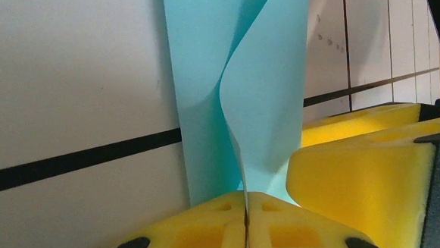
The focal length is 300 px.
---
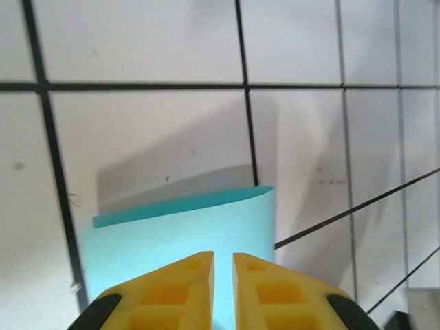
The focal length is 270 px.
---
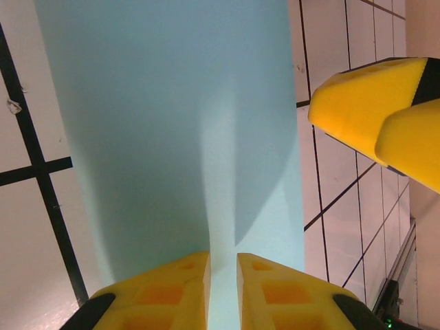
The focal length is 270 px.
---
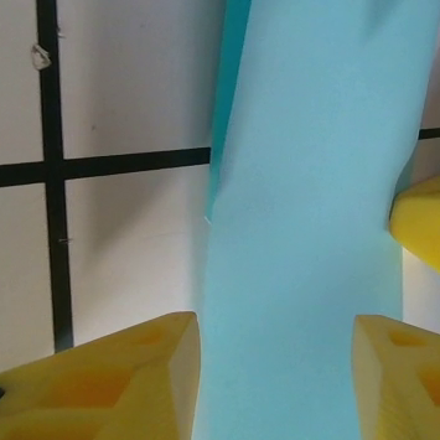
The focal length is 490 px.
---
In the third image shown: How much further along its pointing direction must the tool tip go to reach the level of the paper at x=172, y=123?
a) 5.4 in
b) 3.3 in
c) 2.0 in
c) 2.0 in
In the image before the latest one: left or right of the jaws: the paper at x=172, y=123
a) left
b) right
a) left
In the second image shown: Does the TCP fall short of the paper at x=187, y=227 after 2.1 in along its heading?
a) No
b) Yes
a) No
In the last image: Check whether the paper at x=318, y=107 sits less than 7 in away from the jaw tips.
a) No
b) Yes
b) Yes
